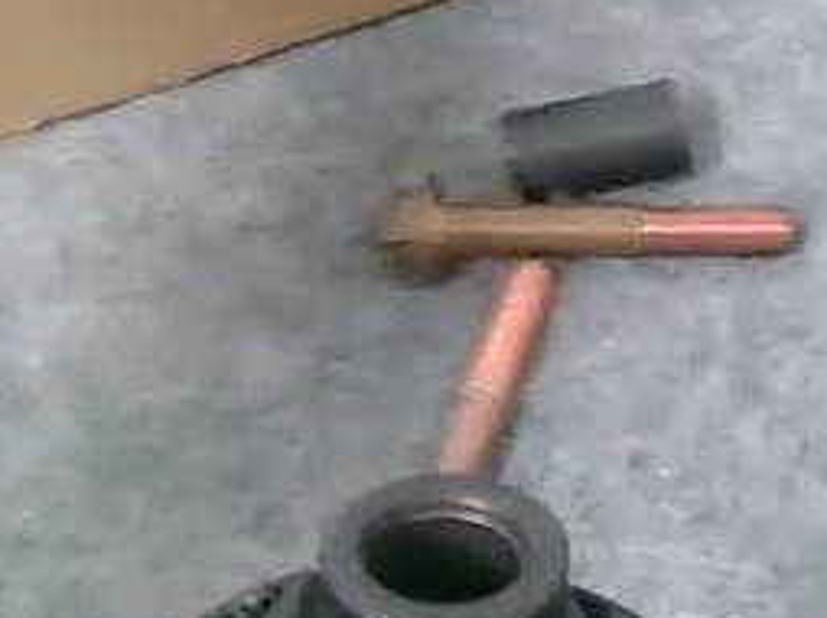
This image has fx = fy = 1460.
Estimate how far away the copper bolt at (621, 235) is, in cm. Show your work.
Physical span ≈ 7.5 cm
Endpoints: (382, 235), (796, 235)
Span in the image = 796 - 382 = 414 px
Distance = focal length * physical span / span in the image = 1460 * 7.5 / 414 = 26.4 cm
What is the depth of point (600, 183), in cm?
27.7
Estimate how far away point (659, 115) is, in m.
0.271
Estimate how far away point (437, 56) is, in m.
0.308
